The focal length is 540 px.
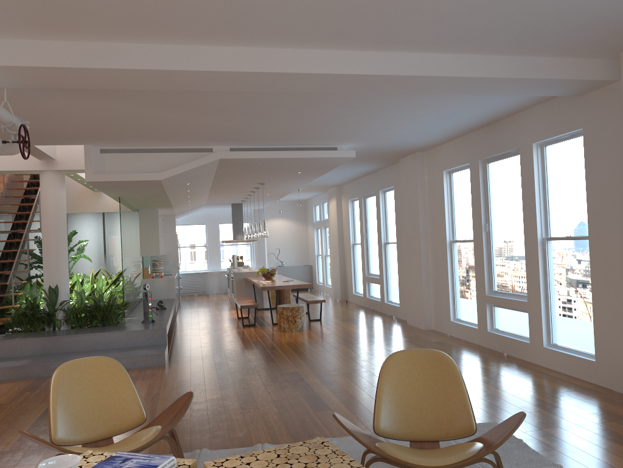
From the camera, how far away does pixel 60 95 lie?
4426 millimetres

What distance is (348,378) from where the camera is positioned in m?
5.52

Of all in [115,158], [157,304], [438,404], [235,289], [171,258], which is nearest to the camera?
[438,404]

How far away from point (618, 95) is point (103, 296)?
7.06 m

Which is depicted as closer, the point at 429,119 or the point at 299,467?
the point at 299,467

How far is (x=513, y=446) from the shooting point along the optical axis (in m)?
3.54

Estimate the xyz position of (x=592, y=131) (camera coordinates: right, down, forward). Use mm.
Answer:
(2508, -914, 4809)

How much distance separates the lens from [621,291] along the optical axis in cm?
457

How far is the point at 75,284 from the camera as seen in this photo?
8.36 meters

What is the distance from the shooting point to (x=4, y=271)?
8.32 metres

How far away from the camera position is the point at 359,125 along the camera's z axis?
20.1 feet

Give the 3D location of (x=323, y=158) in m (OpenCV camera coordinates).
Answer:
(0.17, -1.01, 7.22)

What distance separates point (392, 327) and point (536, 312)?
3135 mm

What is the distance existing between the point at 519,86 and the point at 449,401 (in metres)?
2.81

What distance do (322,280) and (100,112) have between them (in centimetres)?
1096

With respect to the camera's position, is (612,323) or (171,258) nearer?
(612,323)

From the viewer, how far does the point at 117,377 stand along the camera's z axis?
345 cm

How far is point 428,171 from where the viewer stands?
8150 millimetres

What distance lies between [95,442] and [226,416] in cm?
140

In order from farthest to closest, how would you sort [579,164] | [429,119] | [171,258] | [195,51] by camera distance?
[171,258] > [429,119] > [579,164] > [195,51]

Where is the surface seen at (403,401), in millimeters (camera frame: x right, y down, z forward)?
(525, 951, 3074)

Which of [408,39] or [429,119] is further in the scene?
[429,119]

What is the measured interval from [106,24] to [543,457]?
380 cm
